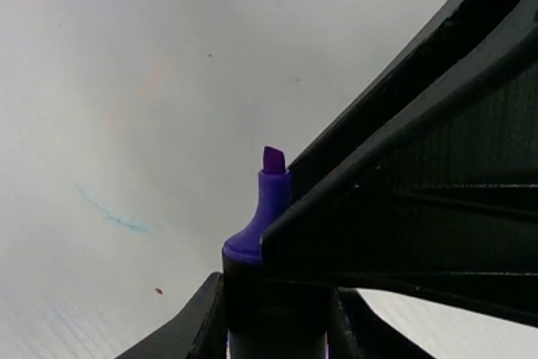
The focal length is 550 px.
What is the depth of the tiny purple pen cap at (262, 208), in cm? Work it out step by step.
Physical span ≈ 2.6 cm
Edge pixels: (241, 260), (284, 158)
Apparent span = √((284 − 241)² + (260 − 158)²) = 111 px
Distance from the camera = focal length × physical span ÷ apparent span = 550 × 2.6 ÷ 111 = 12.9 cm
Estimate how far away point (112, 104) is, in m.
0.249
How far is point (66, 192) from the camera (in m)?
0.242
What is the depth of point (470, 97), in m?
0.091
